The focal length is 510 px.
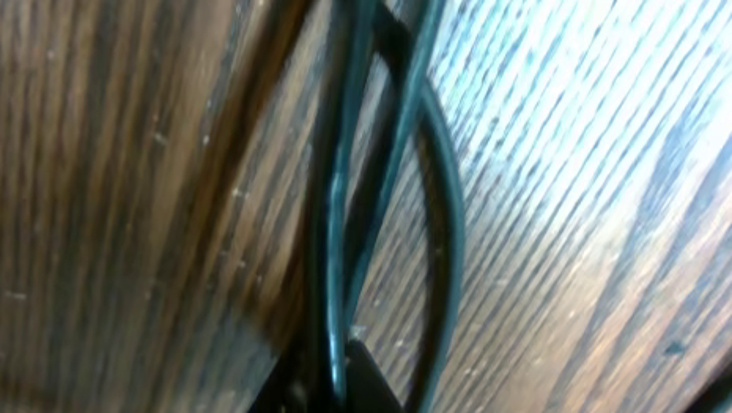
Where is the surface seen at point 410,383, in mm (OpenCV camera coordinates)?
(9, 37, 109)

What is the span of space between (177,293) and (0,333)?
1.13 inches

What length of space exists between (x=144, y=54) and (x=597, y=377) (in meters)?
0.117

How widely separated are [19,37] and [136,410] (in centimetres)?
6.9

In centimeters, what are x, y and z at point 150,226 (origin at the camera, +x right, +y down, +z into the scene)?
(-3.3, 0.3, 7.6)

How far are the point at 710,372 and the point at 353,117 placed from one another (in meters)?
0.117

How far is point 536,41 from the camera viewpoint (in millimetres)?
76

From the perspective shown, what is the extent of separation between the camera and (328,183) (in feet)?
0.254

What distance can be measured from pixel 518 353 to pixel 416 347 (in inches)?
0.94

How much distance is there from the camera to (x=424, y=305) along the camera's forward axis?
9.8 centimetres

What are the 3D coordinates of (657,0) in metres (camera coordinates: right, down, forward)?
(0.043, -0.031, 0.077)

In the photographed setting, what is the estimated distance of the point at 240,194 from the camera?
0.252 ft

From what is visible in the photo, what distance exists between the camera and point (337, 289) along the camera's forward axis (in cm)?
8.5

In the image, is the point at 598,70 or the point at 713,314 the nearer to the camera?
the point at 598,70

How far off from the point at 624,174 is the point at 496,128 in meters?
0.028

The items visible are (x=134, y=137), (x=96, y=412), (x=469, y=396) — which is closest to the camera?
(x=134, y=137)

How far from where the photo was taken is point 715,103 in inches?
3.51

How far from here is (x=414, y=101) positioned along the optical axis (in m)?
0.074

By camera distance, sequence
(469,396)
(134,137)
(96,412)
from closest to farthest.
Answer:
1. (134,137)
2. (96,412)
3. (469,396)

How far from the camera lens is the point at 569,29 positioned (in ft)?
0.249

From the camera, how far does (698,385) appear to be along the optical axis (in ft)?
0.438

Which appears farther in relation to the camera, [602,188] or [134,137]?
[602,188]
